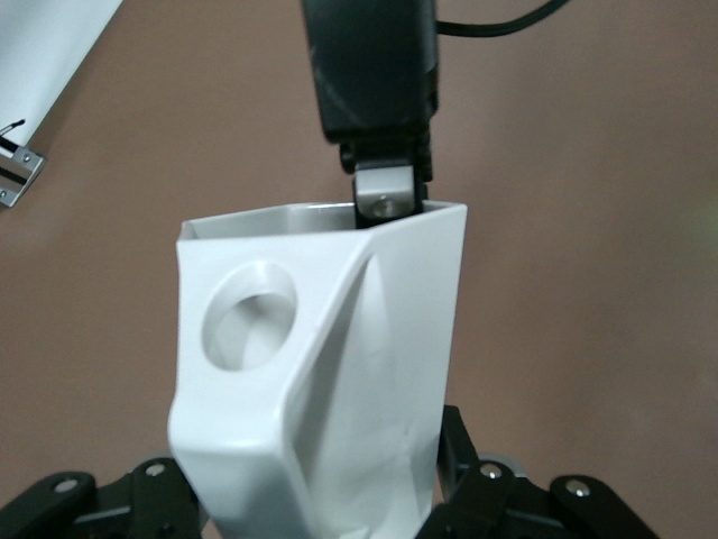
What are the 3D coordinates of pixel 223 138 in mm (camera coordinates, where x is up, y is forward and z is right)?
(190, 606, -194)

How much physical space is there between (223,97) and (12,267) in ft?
1.212

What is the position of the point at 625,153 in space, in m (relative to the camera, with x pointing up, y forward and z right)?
(0.159, 0.567, 0.345)

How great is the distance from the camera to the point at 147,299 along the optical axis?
1.900 feet

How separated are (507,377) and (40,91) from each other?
2.499ft

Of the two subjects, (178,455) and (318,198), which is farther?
(318,198)

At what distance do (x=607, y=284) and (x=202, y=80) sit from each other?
0.618 meters

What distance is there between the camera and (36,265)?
58.5 centimetres

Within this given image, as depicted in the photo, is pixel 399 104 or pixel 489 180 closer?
pixel 399 104

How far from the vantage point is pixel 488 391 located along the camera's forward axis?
558 millimetres

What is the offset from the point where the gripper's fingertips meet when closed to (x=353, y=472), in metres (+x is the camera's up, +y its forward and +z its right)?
(0.003, -0.035, 0.008)

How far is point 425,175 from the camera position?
166 millimetres

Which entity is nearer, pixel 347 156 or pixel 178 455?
pixel 178 455

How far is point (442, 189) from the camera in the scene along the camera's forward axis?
567 millimetres

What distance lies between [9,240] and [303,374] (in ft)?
2.233

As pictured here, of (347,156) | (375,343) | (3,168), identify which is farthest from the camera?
(3,168)

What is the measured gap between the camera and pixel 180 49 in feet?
2.045

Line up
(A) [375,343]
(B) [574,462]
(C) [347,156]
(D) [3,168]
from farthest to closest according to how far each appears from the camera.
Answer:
(D) [3,168] > (B) [574,462] > (C) [347,156] > (A) [375,343]

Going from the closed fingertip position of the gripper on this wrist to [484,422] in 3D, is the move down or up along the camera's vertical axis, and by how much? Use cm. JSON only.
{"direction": "down", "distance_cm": 12.7}

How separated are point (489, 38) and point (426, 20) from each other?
21.93 inches

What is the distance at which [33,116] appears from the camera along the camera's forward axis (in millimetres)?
615

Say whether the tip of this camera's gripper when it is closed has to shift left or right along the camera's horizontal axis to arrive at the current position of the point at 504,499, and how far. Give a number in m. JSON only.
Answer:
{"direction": "right", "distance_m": 0.043}

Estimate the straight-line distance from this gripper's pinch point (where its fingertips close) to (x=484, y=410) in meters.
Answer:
0.440

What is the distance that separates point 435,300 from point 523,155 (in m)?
0.497

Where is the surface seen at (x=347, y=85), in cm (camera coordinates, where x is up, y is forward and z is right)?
(5.4, 12.5, -0.4)

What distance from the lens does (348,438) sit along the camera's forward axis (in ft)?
0.407

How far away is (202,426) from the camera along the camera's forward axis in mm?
95
